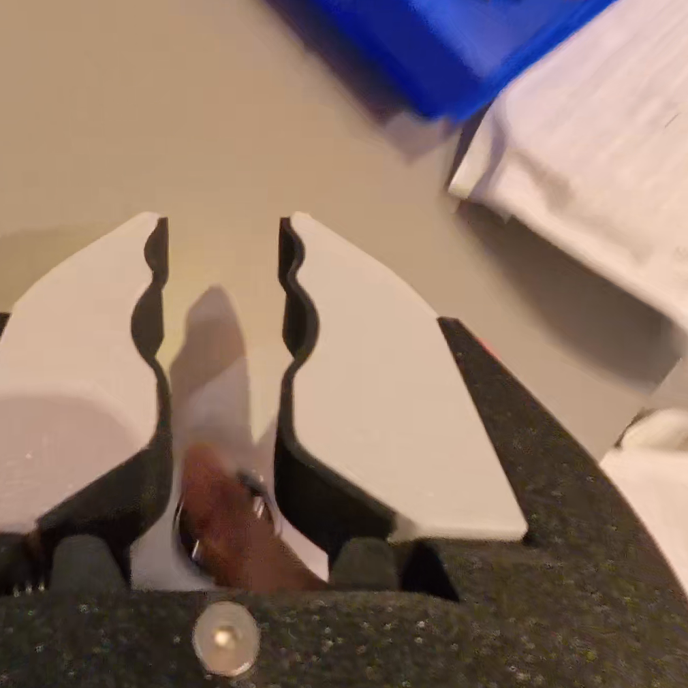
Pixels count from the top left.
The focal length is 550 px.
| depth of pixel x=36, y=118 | 7 in. |
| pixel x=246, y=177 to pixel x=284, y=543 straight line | 5 in. |
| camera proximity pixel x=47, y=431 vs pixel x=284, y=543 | Pixel x=47, y=431. |
